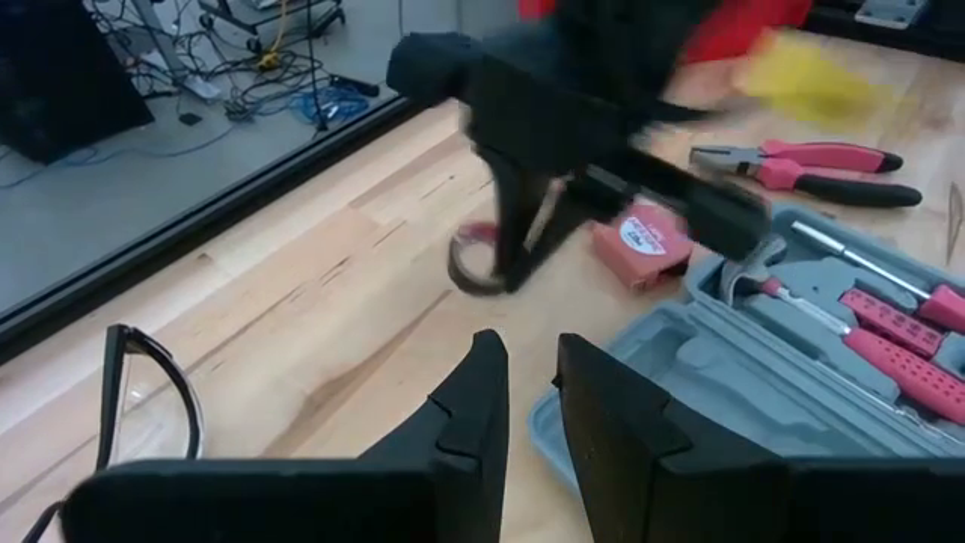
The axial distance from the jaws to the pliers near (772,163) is 284 millimetres.
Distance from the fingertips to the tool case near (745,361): 212 millimetres.
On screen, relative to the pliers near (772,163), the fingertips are lower.
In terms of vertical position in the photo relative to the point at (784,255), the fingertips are further down.
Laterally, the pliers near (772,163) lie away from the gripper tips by 209 millimetres to the right.
